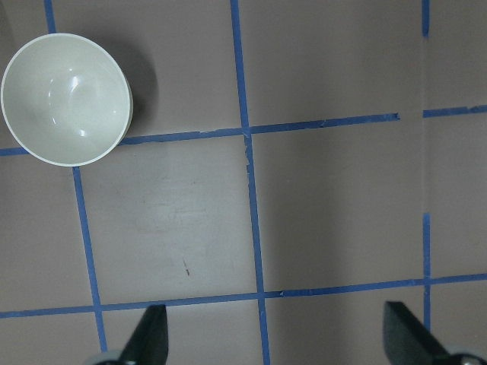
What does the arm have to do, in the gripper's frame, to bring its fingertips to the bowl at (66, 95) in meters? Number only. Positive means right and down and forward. (-0.254, -0.140, +0.326)
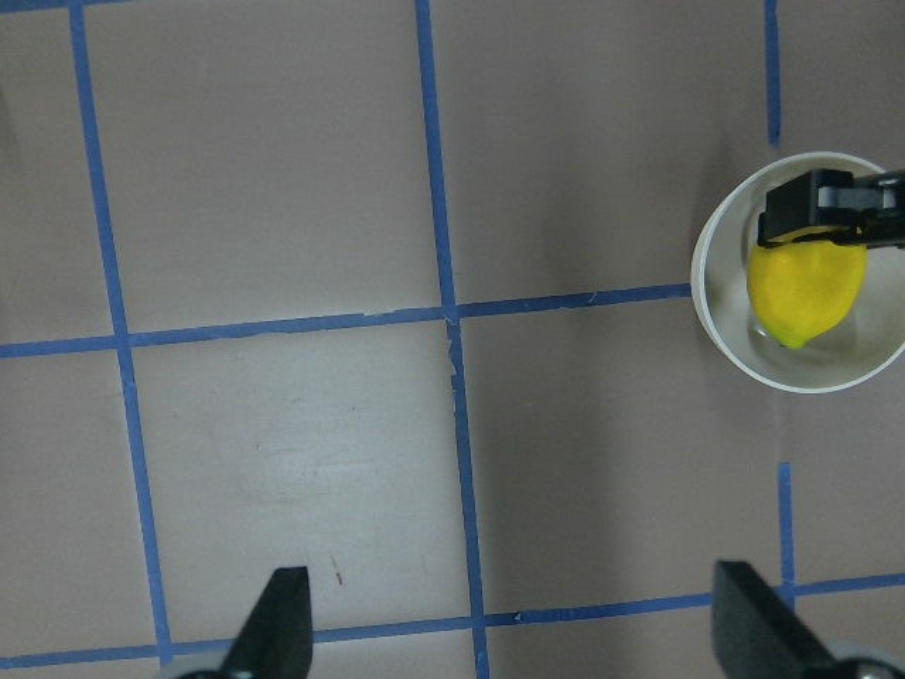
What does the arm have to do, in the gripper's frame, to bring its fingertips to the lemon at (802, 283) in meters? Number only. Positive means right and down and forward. (+0.207, -0.065, +0.269)
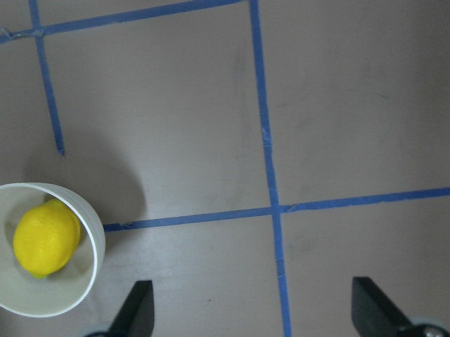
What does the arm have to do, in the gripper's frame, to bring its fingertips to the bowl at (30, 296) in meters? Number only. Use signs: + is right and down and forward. (-0.243, +0.117, +0.210)
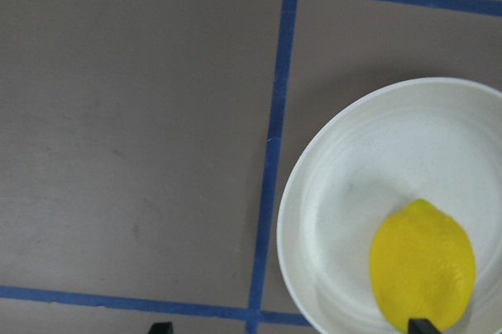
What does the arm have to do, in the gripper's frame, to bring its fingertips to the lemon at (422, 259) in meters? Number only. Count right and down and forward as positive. (+0.085, -0.009, +0.073)
